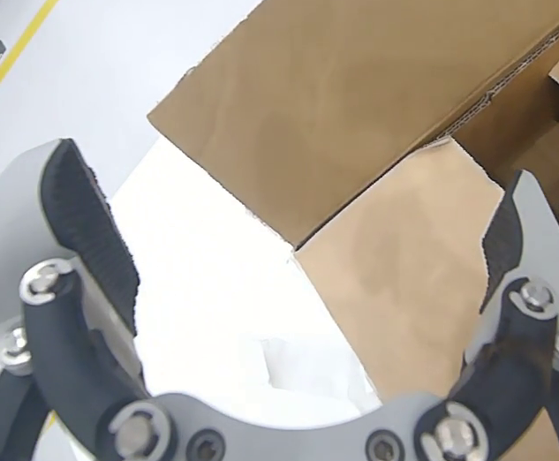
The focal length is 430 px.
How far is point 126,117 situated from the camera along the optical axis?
1.481 metres

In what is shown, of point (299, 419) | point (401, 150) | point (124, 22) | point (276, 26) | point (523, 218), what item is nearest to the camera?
point (523, 218)

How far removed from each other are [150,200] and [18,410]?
50.2 cm

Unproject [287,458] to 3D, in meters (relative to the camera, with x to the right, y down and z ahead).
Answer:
(0.001, 0.032, 0.065)

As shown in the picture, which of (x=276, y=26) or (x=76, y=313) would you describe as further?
(x=276, y=26)

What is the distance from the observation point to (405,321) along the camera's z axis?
0.769 feet

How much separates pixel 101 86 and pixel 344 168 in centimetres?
159.1

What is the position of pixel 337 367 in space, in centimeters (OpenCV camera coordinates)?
(5.5, 12.7, 41.9)

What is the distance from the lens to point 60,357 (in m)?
0.074

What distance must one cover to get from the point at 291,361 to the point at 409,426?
390mm

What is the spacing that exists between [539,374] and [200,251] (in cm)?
46.1

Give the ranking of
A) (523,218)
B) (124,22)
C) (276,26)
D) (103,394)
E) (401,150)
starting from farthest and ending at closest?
(124,22)
(401,150)
(276,26)
(523,218)
(103,394)

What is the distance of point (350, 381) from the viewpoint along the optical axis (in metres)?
0.412

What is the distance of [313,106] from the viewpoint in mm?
228

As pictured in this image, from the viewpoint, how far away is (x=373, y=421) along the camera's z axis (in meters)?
0.067

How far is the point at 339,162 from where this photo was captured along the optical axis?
0.246 m

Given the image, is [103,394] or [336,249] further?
[336,249]

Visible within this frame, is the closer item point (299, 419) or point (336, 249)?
point (336, 249)

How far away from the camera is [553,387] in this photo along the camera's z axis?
3.32 inches

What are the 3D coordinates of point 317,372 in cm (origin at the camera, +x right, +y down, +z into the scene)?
(3.7, 13.4, 42.9)

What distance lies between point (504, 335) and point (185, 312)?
465 mm

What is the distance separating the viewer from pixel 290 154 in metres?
0.243

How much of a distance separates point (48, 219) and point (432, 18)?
0.206m
